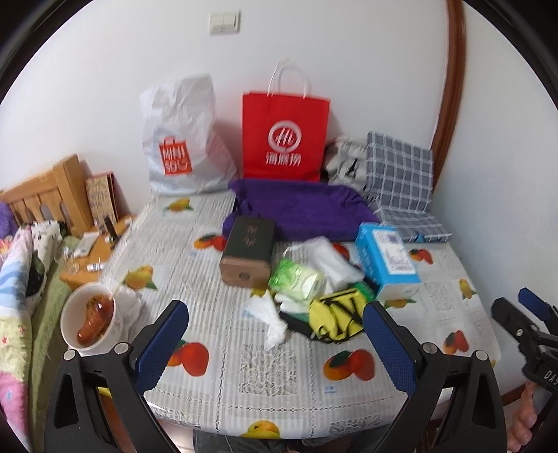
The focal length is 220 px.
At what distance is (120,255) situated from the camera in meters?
0.382

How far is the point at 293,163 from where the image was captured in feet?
1.898

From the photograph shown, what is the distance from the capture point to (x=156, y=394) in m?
0.206

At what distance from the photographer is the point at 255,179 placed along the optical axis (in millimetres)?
579

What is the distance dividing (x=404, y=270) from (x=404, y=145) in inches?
16.76

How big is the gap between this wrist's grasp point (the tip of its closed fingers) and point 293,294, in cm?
19.3

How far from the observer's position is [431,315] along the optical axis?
0.326 meters

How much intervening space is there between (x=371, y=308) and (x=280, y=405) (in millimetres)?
220

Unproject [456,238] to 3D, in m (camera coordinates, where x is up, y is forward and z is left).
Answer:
(0.014, 0.580, -0.664)

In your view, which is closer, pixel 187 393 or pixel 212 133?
pixel 187 393

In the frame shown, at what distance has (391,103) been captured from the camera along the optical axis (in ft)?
1.778

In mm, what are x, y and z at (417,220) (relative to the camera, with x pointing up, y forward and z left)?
(65, 538, -423)

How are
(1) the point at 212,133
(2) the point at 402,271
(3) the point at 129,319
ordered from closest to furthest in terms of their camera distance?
(3) the point at 129,319
(2) the point at 402,271
(1) the point at 212,133

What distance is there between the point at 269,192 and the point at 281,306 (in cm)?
35.3

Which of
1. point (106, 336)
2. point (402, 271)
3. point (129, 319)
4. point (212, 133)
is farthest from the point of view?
point (212, 133)

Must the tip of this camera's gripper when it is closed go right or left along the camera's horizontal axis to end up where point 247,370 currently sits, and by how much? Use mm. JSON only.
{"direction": "left", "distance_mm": 38}

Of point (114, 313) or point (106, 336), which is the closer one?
point (106, 336)

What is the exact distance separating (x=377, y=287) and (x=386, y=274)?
0.027m

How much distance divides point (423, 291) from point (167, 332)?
47.0 cm

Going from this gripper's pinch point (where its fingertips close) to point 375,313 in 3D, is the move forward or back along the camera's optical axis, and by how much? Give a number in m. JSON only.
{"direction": "back", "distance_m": 0.034}

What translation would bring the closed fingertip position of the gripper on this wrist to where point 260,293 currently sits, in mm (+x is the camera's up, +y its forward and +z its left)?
(-52, 227, 25)

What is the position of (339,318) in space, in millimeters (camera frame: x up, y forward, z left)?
(-113, 294, -94)

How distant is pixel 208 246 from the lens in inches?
16.81

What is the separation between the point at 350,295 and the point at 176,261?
1.072 feet

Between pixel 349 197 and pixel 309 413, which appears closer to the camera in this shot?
pixel 309 413

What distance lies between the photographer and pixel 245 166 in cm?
58.8

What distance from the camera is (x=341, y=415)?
209mm
